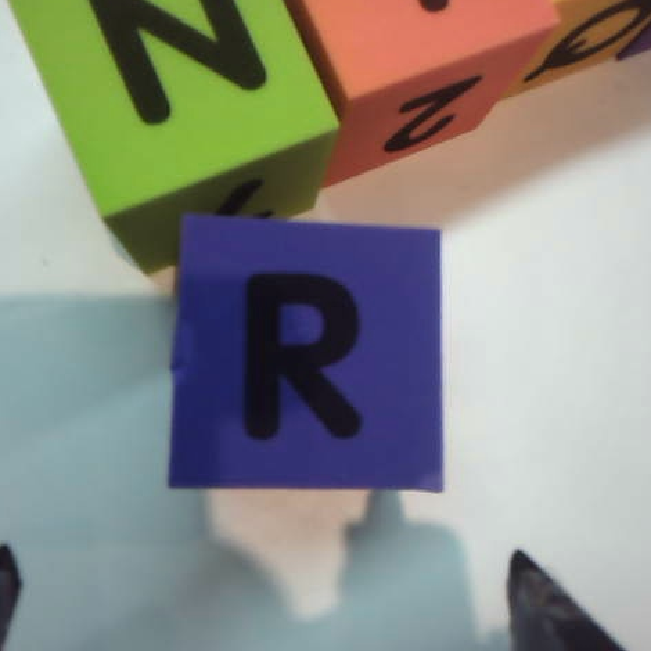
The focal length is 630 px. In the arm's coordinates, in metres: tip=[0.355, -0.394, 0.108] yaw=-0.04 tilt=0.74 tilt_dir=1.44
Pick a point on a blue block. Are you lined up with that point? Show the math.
Blue block: pixel (306, 346)
Where the gripper would land if lowered vertically: (259, 527)
Gap right in the image ~ 0.007 m
Gap up in the image ~ 0.037 m
Image right, in the arm's axes = (cos(yaw), sin(yaw)) = (cos(-0.04), sin(-0.04)) = (0.999, -0.040)
Image up, in the arm's axes = (-sin(yaw), cos(yaw)) = (0.040, 0.999)
Move = gap right * image right + gap up * image up = 0.007 * (0.999, -0.040) + 0.037 * (0.040, 0.999) = (0.008, 0.037) m
Goal = tip + move = (0.355, -0.394) + (0.008, 0.037) = (0.363, -0.357) m
Distance to move = sqrt(0.008**2 + 0.037**2) = 0.038 m
Lined up (within 0.02 m)? 0.038 >= 0.02, so no
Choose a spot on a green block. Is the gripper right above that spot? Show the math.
Green block: pixel (187, 93)
Where the gripper would land if lowered vertically: (259, 527)
Gap right in the image ~ -0.018 m
Gap up in the image ~ 0.086 m
Image right, in the arm's axes = (cos(yaw), sin(yaw)) = (cos(-0.04), sin(-0.04)) = (0.999, -0.040)
Image up, in the arm's axes = (-sin(yaw), cos(yaw)) = (0.040, 0.999)
Move = gap right * image right + gap up * image up = -0.018 * (0.999, -0.040) + 0.086 * (0.040, 0.999) = (-0.015, 0.087) m
Goal = tip + move = (0.355, -0.394) + (-0.015, 0.087) = (0.340, -0.307) m
Distance to move = sqrt((-0.015)**2 + 0.087**2) = 0.088 m
Lined up (within 0.02 m)? 0.088 >= 0.02, so no
